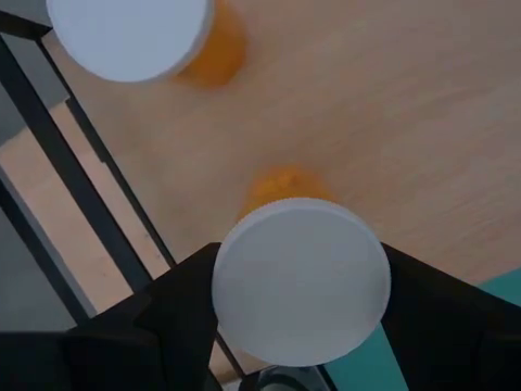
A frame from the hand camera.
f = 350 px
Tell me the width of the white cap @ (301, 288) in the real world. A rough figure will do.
4 centimeters.
